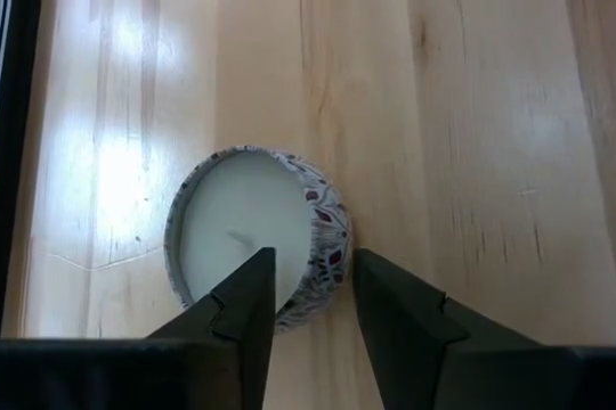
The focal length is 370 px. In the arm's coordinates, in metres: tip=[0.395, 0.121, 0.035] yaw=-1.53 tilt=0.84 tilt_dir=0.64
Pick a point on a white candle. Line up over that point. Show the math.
White candle: pixel (257, 239)
Where the gripper would land: (316, 272)
Gap right in the image ≈ -0.017 m
Gap up in the image ≈ 0.010 m
Image right, in the arm's axes = (cos(yaw), sin(yaw)) = (cos(-1.53), sin(-1.53)) = (0.041, -0.999)
Image up, in the arm's axes = (-sin(yaw), cos(yaw)) = (0.999, 0.041)
Move = gap right × image right + gap up × image up = -0.017 × (0.041, -0.999) + 0.010 × (0.999, 0.041) = (0.009, 0.017) m
Target = tip + move = (0.395, 0.121) + (0.009, 0.017) = (0.404, 0.138) m
Length of the move = √(0.009² + 0.017²) = 0.019 m
Lined up before moving (within 0.02 m)? 0.019 < 0.02, so yes
